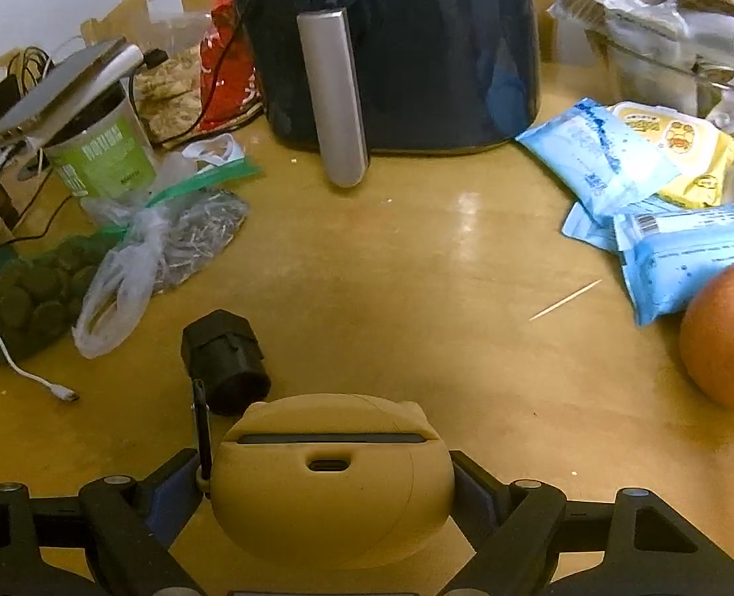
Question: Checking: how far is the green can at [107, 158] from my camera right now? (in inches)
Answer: Approximately 15.7 inches.

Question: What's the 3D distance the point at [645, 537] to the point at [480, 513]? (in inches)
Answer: It's about 1.6 inches.

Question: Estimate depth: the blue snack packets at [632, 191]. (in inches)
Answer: I'd estimate 12.2 inches.

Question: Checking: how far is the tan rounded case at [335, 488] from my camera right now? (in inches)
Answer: It's 4.3 inches away.

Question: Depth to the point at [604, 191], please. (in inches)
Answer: The point at [604, 191] sits about 12.5 inches away.

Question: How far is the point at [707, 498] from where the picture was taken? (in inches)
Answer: Somewhere near 7.7 inches.

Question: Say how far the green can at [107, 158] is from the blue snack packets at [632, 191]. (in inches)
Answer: About 17.1 inches apart.

